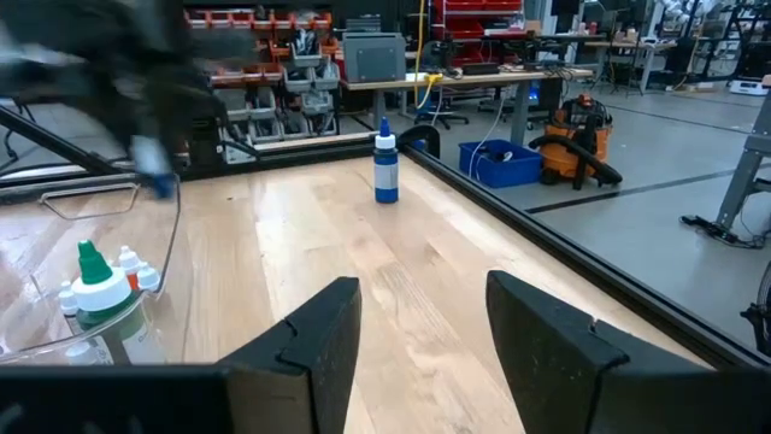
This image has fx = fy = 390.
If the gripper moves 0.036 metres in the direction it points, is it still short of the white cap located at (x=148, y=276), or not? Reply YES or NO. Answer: YES
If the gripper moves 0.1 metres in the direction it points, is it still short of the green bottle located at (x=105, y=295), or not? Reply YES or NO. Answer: NO
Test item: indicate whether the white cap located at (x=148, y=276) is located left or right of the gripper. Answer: Compared with the jaws, the white cap located at (x=148, y=276) is off to the left.
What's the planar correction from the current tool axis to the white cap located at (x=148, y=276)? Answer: The alignment correction needed for the white cap located at (x=148, y=276) in gripper coordinates is 0.138 metres left and 0.044 metres down.
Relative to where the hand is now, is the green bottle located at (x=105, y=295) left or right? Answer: Aligning the TCP with the green bottle located at (x=105, y=295) requires a shift to the left.
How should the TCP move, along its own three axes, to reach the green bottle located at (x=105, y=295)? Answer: Using the gripper's own axes, the move from the fingertips to the green bottle located at (x=105, y=295) is 0.139 metres left, 0.038 metres down and 0.054 metres forward.
